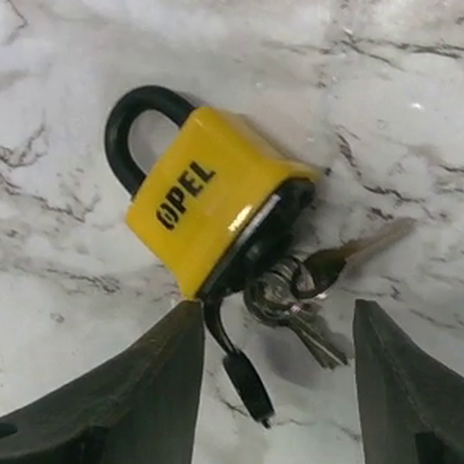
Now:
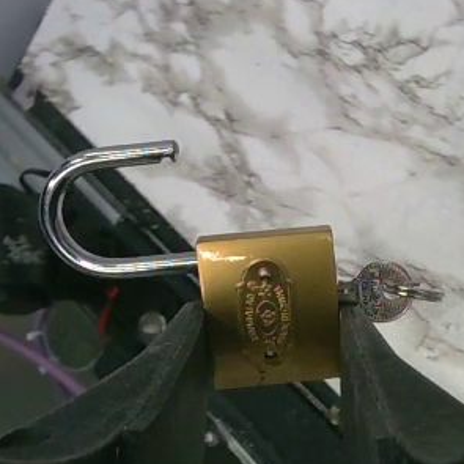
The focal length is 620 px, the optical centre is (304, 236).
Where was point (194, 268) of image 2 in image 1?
moved
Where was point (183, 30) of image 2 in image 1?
out of view
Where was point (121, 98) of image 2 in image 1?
out of view
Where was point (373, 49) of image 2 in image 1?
out of view
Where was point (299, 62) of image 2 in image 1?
out of view
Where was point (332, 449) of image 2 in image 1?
out of view
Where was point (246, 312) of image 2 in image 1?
moved
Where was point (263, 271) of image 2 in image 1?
moved
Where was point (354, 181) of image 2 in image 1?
out of view
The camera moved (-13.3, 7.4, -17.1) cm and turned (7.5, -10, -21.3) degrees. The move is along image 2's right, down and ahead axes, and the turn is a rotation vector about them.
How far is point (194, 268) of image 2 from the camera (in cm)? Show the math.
In image 1: it moved, so can't triangulate
Depth ≈ 14.5 cm
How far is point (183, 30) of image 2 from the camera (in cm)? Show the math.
In image 1: out of view, so can't triangulate
Depth ≈ 52.9 cm
